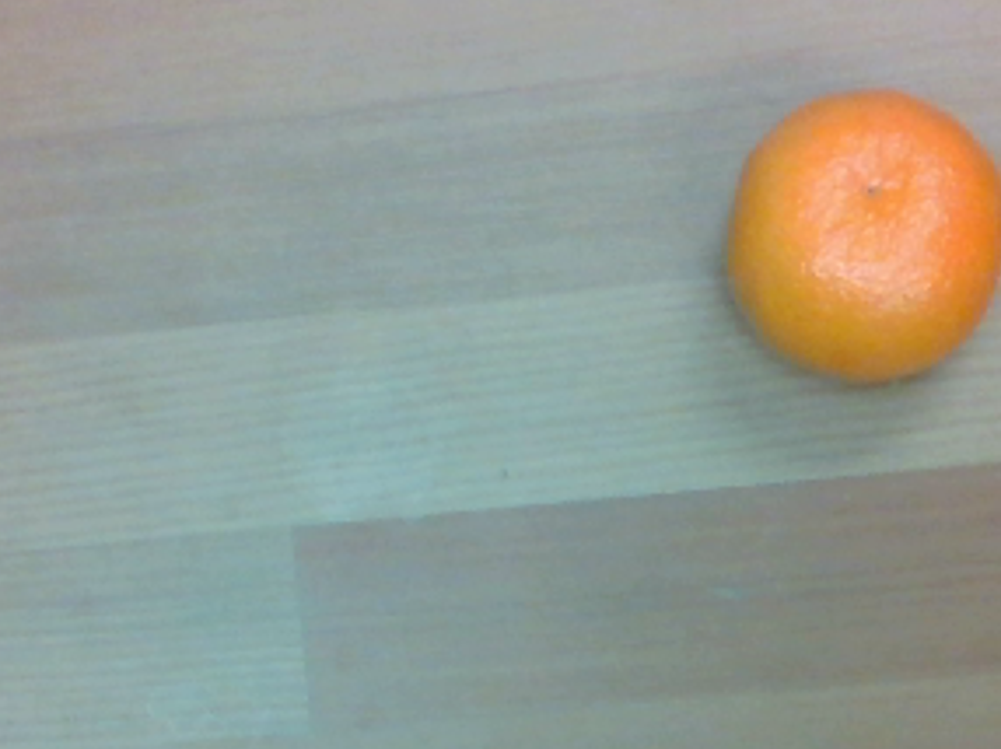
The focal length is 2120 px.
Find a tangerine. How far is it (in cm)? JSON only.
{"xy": [862, 239], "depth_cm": 39.6}
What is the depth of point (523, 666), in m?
0.436
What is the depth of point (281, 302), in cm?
44.2
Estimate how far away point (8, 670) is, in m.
0.440
